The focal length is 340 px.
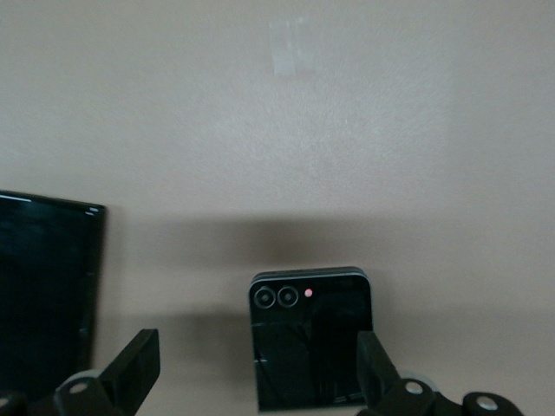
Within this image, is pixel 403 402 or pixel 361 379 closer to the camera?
pixel 403 402

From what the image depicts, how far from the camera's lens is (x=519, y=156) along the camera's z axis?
0.190 meters

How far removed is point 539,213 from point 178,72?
224mm

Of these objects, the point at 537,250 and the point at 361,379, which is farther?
the point at 537,250

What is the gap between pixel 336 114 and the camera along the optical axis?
7.50 inches

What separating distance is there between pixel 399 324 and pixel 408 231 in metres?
0.057

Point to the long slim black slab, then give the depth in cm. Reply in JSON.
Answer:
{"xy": [43, 295], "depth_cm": 20.3}

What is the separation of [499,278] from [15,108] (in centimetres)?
30.2

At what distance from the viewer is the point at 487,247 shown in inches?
7.74

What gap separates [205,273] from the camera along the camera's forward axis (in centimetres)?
20.3

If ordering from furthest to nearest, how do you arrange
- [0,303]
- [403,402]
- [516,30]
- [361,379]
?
[0,303], [516,30], [361,379], [403,402]

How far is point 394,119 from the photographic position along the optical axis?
0.623 ft

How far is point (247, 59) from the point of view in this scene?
188 mm

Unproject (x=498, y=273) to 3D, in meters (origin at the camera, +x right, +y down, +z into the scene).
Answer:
(0.130, 0.037, 0.198)

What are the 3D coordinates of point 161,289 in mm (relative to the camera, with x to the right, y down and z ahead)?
(-72, 48, 204)

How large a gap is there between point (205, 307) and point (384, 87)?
0.546ft

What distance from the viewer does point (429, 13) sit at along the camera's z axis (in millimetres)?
182

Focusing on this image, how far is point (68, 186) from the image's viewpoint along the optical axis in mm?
199
